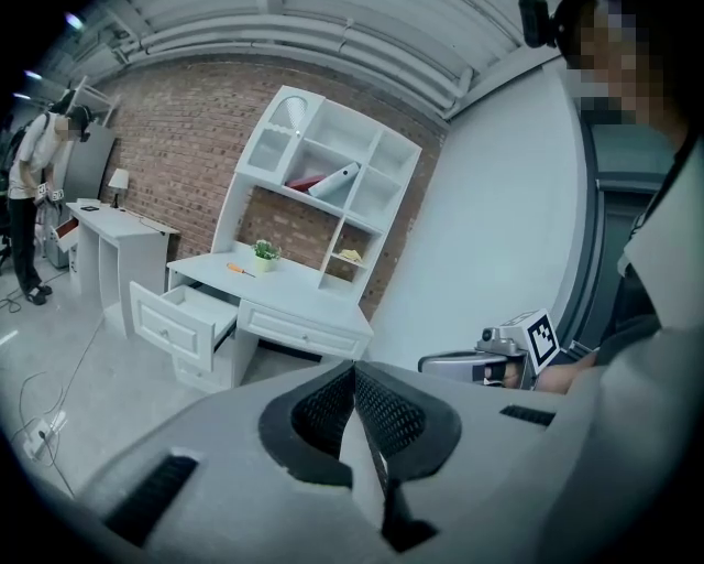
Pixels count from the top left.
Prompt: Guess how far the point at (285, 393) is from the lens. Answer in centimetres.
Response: I'd estimate 6.1 centimetres.

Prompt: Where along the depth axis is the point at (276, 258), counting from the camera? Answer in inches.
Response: Depth: 39.9 inches.

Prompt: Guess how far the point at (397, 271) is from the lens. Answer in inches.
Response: Depth: 54.9 inches.

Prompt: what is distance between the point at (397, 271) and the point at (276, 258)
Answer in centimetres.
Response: ~96.0 centimetres

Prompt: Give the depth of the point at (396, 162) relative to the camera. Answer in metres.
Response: Maybe 1.124 metres.

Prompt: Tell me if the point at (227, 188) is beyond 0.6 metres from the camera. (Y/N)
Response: Y

